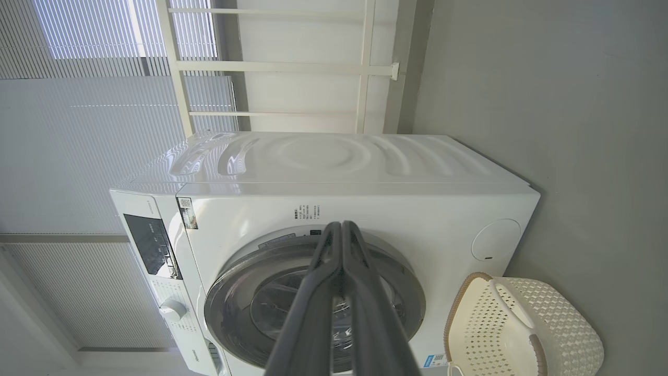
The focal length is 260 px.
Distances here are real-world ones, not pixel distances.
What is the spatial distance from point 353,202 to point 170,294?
1.411 feet

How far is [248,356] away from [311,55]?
1.003 metres

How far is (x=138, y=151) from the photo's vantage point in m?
1.100

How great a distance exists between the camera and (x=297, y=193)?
16.56 inches

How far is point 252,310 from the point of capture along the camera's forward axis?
53.4 centimetres

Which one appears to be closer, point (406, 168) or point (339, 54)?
point (406, 168)

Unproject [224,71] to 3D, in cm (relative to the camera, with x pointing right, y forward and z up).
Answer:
(-41.6, 98.6, 44.6)

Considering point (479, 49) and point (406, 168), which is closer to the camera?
point (406, 168)

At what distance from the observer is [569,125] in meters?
0.418

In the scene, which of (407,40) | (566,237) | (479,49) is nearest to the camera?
(566,237)

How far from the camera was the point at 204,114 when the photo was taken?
1027 millimetres

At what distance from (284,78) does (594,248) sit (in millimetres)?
1031

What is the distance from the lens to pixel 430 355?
68.0 centimetres

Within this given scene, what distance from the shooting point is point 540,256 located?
478 millimetres

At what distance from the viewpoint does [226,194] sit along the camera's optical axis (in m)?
0.415

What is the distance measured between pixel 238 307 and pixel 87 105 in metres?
1.102

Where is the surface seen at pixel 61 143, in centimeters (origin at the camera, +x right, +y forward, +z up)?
(-118.8, 107.3, 18.8)

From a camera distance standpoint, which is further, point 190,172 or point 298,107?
point 298,107

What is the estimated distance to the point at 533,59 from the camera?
0.487 m

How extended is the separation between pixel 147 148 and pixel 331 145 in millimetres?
941

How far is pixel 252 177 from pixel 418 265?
359 mm

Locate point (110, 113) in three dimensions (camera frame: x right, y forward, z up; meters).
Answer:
(-0.908, 1.022, 0.299)

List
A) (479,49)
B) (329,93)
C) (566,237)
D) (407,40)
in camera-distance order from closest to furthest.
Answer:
1. (566,237)
2. (479,49)
3. (407,40)
4. (329,93)
